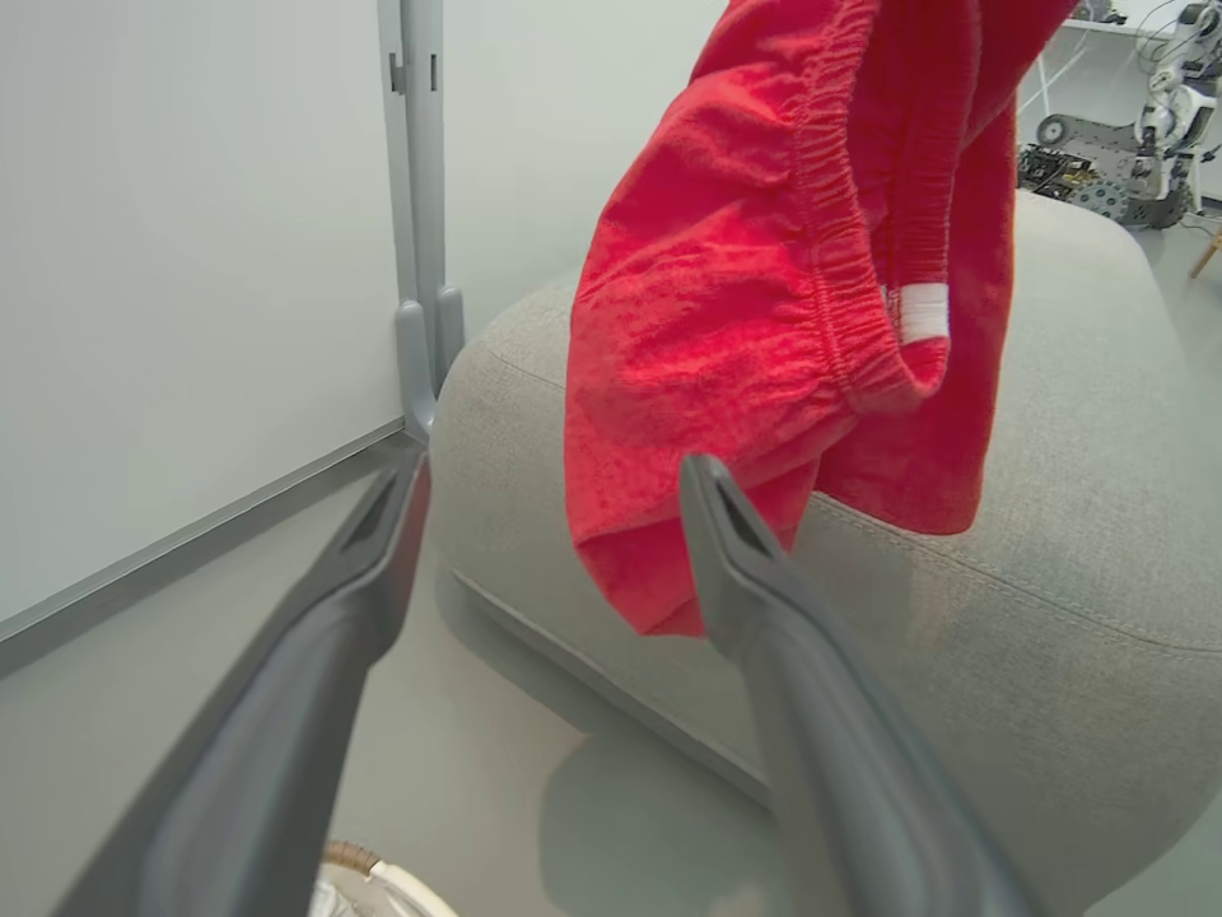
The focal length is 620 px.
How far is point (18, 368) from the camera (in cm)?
46.7
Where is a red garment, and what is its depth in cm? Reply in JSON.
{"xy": [793, 282], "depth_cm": 18.1}
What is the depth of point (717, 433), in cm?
19.1
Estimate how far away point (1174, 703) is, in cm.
28.4
